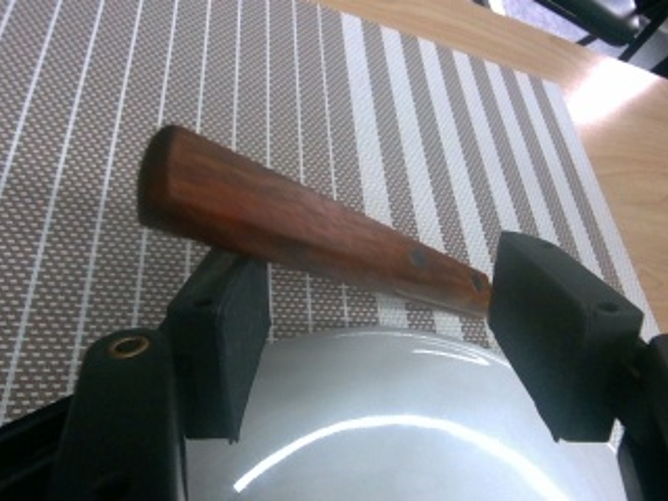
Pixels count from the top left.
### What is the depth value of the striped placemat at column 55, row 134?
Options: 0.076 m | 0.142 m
0.142 m

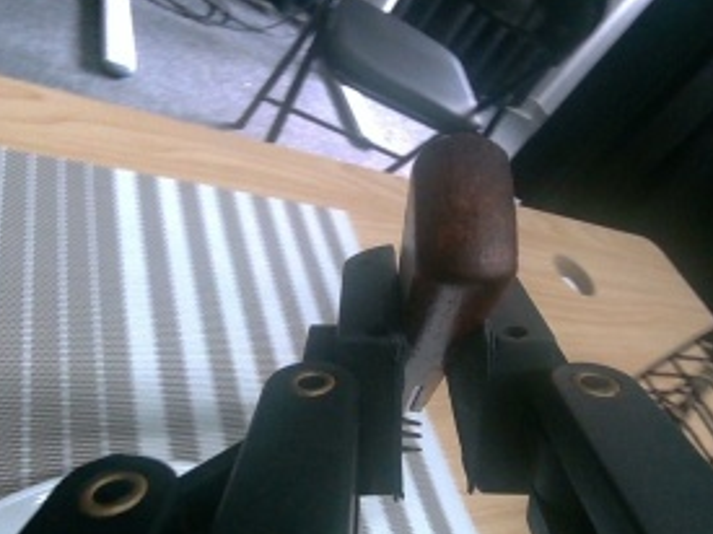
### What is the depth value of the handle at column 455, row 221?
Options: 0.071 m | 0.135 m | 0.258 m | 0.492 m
0.071 m

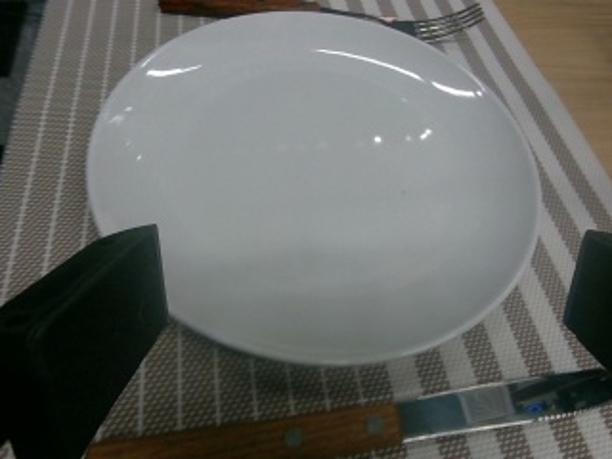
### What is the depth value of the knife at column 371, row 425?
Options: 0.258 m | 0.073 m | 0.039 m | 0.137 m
0.137 m

